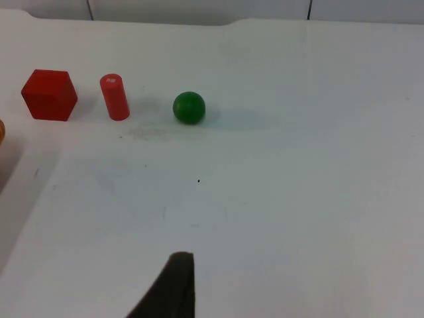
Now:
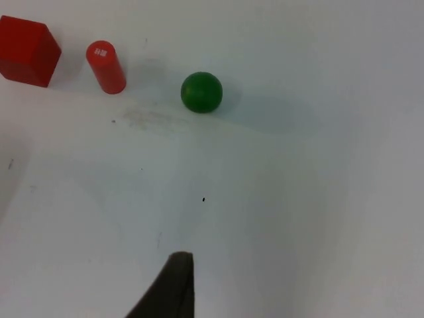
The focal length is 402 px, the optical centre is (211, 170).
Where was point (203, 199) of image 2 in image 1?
[197, 181]
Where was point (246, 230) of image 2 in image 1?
[237, 198]
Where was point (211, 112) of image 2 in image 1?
[198, 124]
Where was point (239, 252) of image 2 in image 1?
[233, 213]
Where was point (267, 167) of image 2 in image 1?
[248, 155]
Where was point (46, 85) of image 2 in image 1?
[66, 120]
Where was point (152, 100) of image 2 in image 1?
[150, 121]
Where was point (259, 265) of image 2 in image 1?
[251, 221]
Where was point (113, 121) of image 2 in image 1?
[121, 137]
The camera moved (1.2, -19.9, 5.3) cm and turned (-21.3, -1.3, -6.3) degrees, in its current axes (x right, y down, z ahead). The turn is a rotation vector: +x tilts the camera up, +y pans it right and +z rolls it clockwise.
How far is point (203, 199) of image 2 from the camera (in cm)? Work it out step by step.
Same point in image 1: (197, 181)
Lens distortion: small
Without the rotation = (197, 181) rotated by (21.3, 1.3, 6.3) degrees = (213, 25)
Disparity in y = 25 - 199 = -174 px
Pixels from centre = 25 - 170 = -145 px
Depth = (focal length * move down - pixels from centre * move ahead) / disparity = (402 * (-19.9) - (-145) * 5.3) / (-174) = (-7999.8 - (-768.5)) / (-174) = -7231.3 / (-174) = 41.6 cm
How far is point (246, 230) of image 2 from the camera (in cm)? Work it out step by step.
Same point in image 1: (237, 198)
Lens distortion: small
Without the rotation = (237, 198) rotated by (21.3, 1.3, 6.3) degrees = (253, 48)
Disparity in y = 48 - 230 = -182 px
Pixels from centre = 48 - 170 = -122 px
Depth = (focal length * move down - pixels from centre * move ahead) / disparity = (402 * (-19.9) - (-122) * 5.3) / (-182) = (-7999.8 - (-646.6)) / (-182) = -7353.2 / (-182) = 40.4 cm
